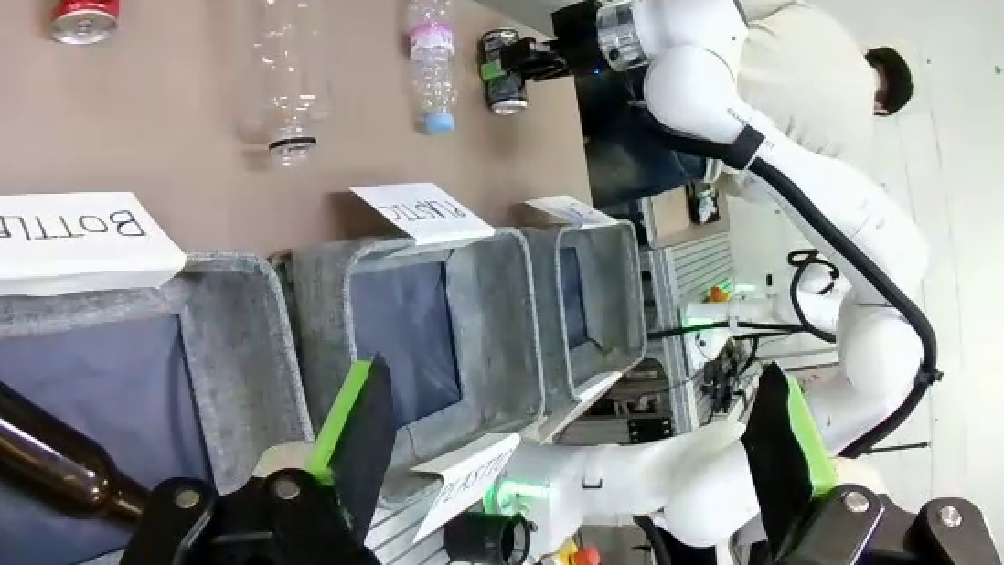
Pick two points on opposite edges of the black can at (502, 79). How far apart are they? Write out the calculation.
True span ≈ 11.8 cm
Edges: (495, 29), (507, 114)
Span in the image = sqrt((507 - 495)^2 + (114 - 29)^2) = 86 px
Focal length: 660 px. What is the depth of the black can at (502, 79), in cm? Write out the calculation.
Distance = focal length * true span / span in the image = 660 * 11.8 / 86 = 90.6 cm
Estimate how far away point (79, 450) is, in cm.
33.1
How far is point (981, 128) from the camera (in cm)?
223.5
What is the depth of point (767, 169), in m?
0.639
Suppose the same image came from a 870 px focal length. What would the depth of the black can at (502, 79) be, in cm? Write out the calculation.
Distance = focal length * true span / span in the image = 870 * 11.8 / 86 = 119.4 cm
